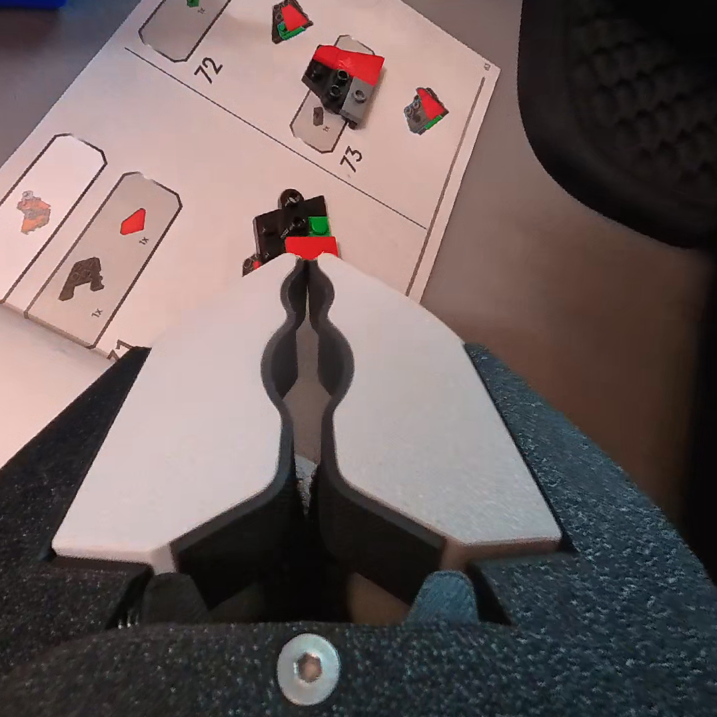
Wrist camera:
The z-distance from the camera to the open instruction booklet at x=154, y=100 is 15.4 cm.
Comparing point x=363, y=286 with point x=378, y=394, the nearer to the camera is point x=378, y=394.
Comparing how far point x=536, y=314 and point x=526, y=612 are from the camera, the farther is point x=536, y=314.
From where the picture was taken, point x=442, y=363 is about 9.4 cm away.
Out of point x=176, y=242 and point x=624, y=231, the one further from the camera is point x=624, y=231.
The distance from point x=363, y=286 to the open instruction booklet at x=154, y=100 is 10.1 cm.
As the crow flies, point x=526, y=612 to point x=536, y=314 is 15.6 cm.
